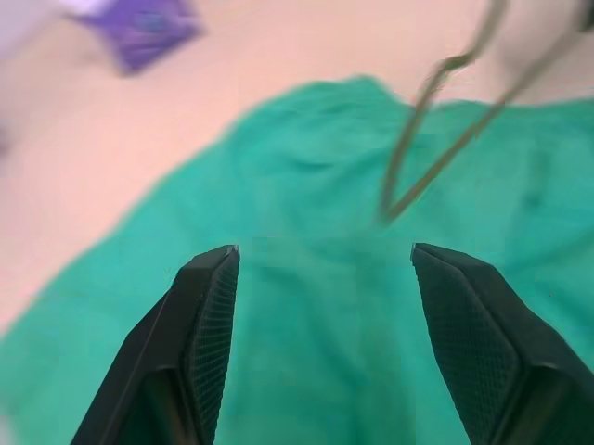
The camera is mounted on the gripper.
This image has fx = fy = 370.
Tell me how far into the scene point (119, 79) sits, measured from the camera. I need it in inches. About 17.7in
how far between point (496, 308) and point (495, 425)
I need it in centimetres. About 2.1cm
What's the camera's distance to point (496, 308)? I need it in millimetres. About 65mm
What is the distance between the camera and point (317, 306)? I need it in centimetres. About 19.6cm
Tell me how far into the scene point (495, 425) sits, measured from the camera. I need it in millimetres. About 64mm
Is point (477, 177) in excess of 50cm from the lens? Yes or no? No
